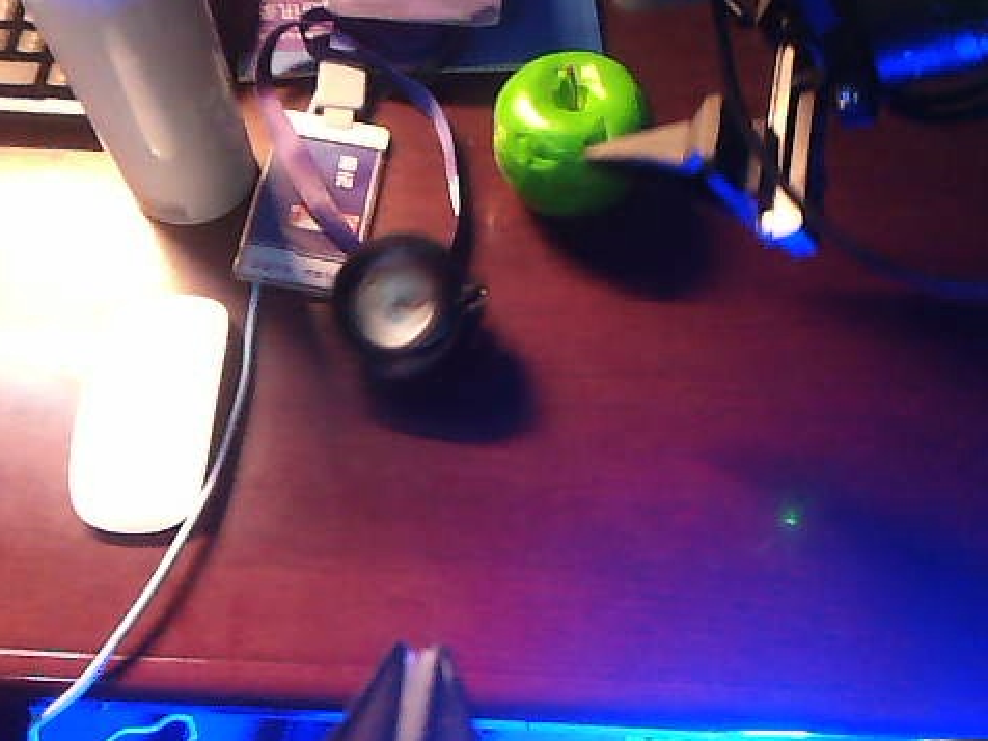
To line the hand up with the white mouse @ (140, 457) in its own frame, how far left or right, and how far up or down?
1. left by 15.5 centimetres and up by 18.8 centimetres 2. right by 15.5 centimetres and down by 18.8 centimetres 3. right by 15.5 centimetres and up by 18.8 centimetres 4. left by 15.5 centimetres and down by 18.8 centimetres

4.

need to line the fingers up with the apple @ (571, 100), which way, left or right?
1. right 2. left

1.

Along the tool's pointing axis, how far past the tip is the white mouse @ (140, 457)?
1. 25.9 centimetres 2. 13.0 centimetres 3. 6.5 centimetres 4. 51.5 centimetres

1.

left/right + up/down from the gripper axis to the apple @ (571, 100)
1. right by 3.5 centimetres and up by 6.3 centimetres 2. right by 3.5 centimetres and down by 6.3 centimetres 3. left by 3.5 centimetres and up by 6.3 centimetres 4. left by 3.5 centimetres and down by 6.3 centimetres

2.

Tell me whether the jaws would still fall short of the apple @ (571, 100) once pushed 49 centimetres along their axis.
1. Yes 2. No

2.

